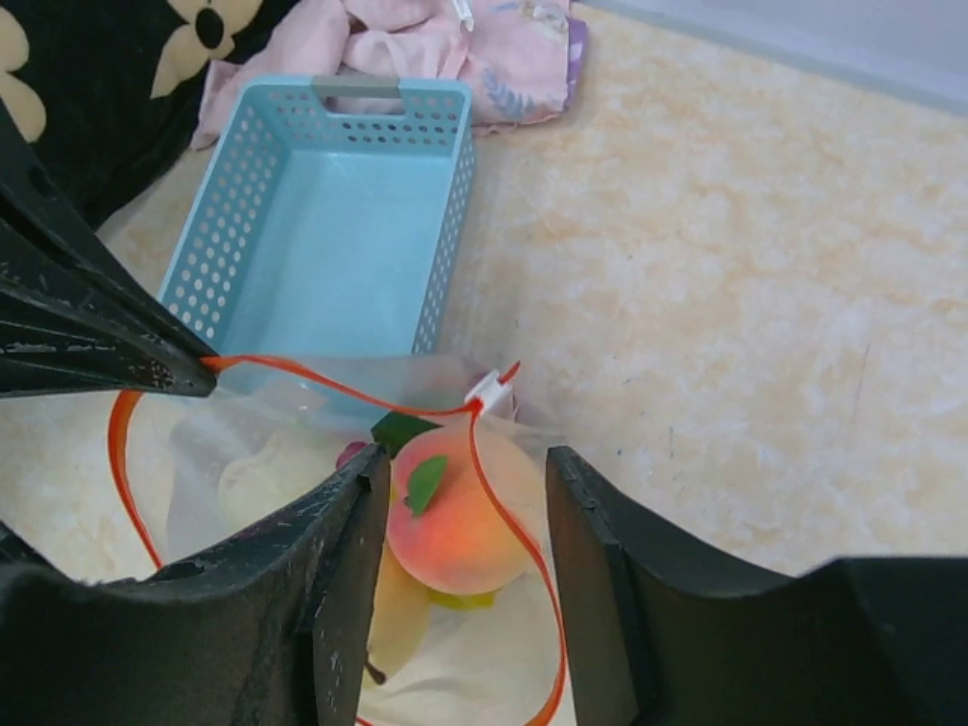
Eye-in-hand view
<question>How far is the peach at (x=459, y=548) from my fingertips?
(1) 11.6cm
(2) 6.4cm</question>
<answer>1</answer>
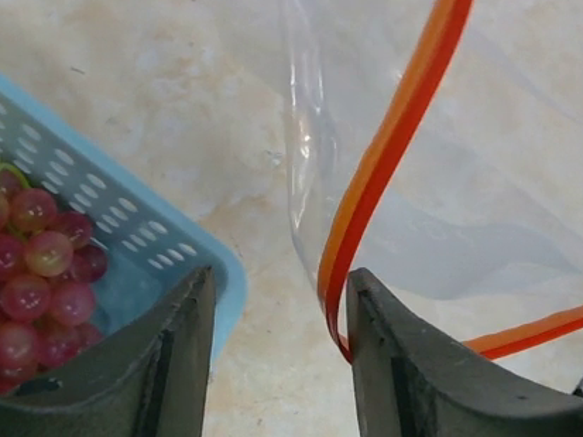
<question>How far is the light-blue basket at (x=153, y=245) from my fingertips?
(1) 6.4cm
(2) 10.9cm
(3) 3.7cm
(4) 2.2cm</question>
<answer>2</answer>
